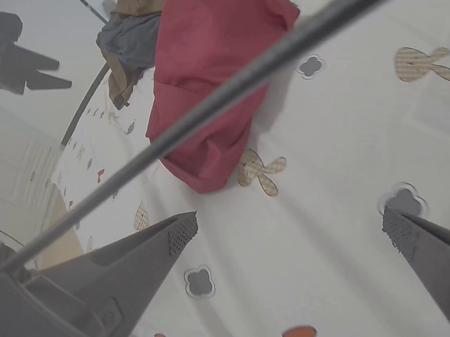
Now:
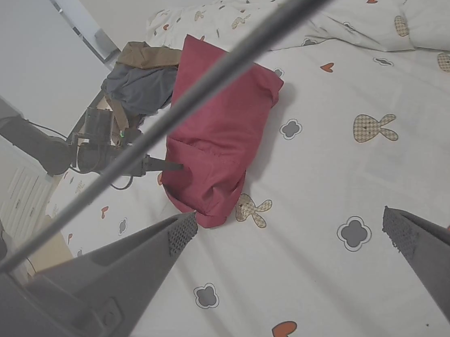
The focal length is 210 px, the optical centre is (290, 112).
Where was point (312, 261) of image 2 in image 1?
[341, 245]
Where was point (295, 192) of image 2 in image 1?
[318, 147]
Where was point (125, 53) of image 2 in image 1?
[120, 2]
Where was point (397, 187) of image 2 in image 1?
out of view
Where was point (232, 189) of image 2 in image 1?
[233, 143]
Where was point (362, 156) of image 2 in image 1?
[410, 99]
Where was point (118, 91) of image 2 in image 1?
[113, 43]
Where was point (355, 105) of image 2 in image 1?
[395, 37]
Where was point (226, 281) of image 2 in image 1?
[224, 264]
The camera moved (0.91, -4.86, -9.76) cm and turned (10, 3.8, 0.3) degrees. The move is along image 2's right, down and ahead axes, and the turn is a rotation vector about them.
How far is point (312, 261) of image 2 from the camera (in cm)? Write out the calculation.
In image 1: (341, 245)
Lens distortion: too large to triangulate
Estimated depth ≈ 26.1 cm
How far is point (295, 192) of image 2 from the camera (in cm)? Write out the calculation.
In image 1: (318, 147)
Lens distortion: small
Without the rotation = (318, 147) rotated by (-10, -3.8, -0.3) degrees = (305, 186)
Disparity in x = 305 - 295 = 10 px
Pixels from centre = 305 - 290 = 15 px
Depth = (focal length * move right - pixels from centre * move ahead) / disparity = (210 * 0.91 - 15 * (-9.76)) / 10 = (191.1 - (-146.4)) / 10 = 337.5 / 10 = 33.8 cm
